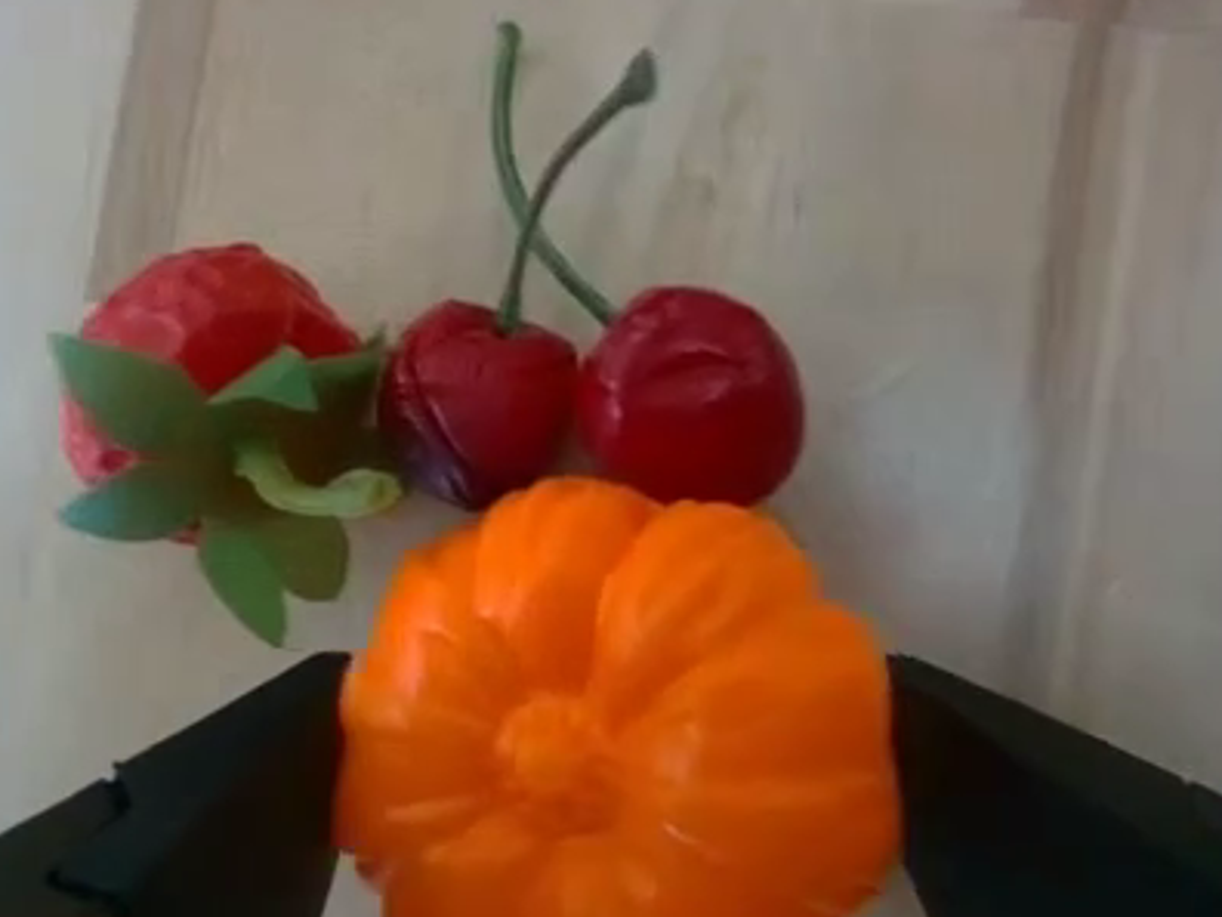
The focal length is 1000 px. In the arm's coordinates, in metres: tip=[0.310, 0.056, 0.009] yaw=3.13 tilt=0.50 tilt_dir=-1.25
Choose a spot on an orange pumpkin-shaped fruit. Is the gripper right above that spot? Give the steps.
Orange pumpkin-shaped fruit: at (621, 788)
Where the gripper would land: (616, 696)
Offset right in the image ≈ 0.002 m
Offset up in the image ≈ -0.006 m
Image right, in the arm's axes = (cos(yaw), sin(yaw)) = (cos(3.13), sin(3.13)) = (-1.000, 0.012)
Image up, in the arm's axes = (-sin(yaw), cos(yaw)) = (-0.012, -1.000)
Move = offset right × image right + offset up × image up = 0.002 × (-1.000, 0.012) + (-0.006) × (-0.012, -1.000) = (-0.002, 0.006) m
Goal = tip + move = (0.310, 0.056) + (-0.002, 0.006) = (0.308, 0.062) m
Distance to move = √((-0.002)² + 0.006²) = 0.006 m
Lined up (within 0.02 m)? 0.006 < 0.02, so yes
